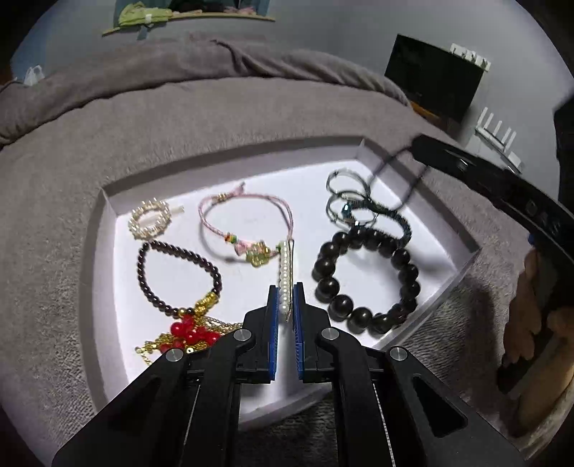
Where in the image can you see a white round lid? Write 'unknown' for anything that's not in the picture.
unknown
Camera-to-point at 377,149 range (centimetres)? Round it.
24 cm
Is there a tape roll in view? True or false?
false
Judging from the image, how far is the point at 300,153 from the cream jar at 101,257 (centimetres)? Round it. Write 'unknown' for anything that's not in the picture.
unknown
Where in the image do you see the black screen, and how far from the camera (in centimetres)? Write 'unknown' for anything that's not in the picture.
434,79, 93 cm
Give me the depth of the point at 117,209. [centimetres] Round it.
16 cm
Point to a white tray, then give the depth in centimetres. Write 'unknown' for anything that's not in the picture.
107,287, 11 cm
